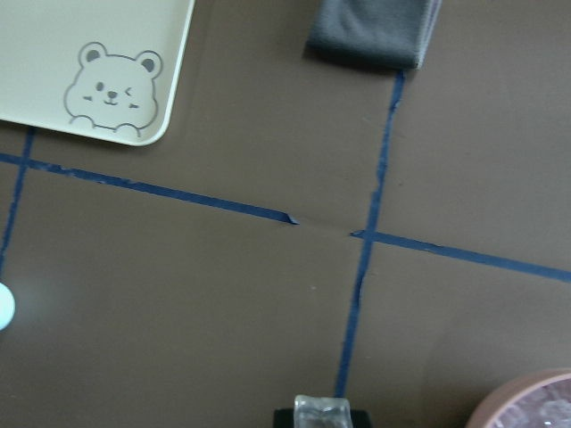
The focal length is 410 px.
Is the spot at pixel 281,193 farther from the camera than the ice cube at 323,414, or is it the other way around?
the spot at pixel 281,193
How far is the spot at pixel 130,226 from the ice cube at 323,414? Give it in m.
0.357 metres
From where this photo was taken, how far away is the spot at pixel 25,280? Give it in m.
0.460 metres
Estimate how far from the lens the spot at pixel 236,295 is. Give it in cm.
43.2 centimetres
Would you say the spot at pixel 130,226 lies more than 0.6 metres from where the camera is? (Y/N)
N
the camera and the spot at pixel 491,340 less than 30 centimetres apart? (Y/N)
N
